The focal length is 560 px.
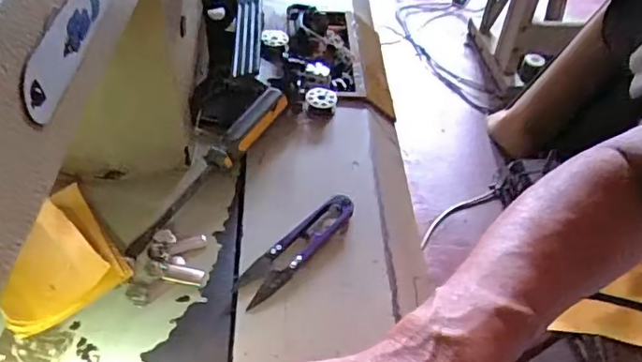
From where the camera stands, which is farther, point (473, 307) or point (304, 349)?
point (304, 349)

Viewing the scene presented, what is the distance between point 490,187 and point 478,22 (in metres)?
0.791

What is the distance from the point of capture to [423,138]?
1.717 metres

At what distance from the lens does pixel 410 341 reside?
0.261 meters

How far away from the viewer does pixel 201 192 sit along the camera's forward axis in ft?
1.229

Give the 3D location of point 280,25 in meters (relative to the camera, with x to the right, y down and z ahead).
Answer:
(-0.040, -0.154, 0.557)

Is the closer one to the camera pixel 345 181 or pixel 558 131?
pixel 345 181

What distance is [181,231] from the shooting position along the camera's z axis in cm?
35.4

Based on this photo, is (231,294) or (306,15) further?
(306,15)

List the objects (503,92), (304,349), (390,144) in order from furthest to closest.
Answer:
(503,92)
(390,144)
(304,349)

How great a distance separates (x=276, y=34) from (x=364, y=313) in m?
0.294

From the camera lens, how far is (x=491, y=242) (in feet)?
1.049

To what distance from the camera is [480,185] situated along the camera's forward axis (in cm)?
157.7

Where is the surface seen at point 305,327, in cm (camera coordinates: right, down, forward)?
(-0.9, 8.2, 31.3)

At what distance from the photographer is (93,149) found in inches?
14.65

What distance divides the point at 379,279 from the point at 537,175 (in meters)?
1.123

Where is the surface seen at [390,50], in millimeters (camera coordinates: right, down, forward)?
(248, -464, 1992)

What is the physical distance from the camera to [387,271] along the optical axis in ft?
1.157

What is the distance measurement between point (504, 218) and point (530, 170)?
3.634ft

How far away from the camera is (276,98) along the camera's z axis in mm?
429

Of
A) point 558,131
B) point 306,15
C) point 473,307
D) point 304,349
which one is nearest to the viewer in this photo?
point 473,307

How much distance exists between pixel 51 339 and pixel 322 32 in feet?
1.142

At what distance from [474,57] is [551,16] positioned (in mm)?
355
